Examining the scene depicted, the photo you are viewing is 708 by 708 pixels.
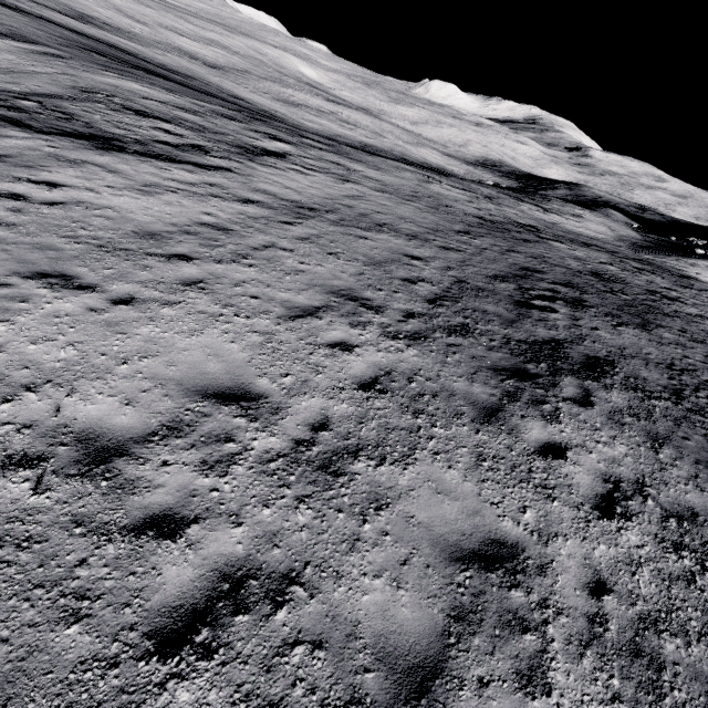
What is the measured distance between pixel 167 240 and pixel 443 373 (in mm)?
6827

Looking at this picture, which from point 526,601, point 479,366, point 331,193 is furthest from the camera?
point 331,193

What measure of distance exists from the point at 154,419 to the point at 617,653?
6.19m

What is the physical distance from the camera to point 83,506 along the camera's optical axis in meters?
3.79

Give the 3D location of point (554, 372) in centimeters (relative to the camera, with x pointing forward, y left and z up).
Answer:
(795, -451, -41)

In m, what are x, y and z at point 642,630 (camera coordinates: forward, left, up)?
(4.21, -3.42, -3.28)

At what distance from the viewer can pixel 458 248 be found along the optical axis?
1376 cm

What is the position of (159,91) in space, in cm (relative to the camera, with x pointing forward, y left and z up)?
(1914, 1050, 1421)

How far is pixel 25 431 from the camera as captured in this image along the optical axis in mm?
4180

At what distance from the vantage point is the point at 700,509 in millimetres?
5746

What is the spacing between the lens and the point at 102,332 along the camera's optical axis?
5.55 meters

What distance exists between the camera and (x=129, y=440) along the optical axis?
175 inches

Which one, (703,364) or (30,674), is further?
(703,364)

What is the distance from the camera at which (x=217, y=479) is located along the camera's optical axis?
4.38 m

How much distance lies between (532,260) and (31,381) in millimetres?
16267

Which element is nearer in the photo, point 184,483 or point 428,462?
point 184,483

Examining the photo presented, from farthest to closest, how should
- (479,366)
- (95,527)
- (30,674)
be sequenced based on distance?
(479,366) > (95,527) > (30,674)

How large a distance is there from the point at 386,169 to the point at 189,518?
23.3 m

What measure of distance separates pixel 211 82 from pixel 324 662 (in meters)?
62.3

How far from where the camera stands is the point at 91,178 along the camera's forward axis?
9.28m

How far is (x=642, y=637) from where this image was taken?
4.14m

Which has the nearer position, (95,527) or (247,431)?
(95,527)

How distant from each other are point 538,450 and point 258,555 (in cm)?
467
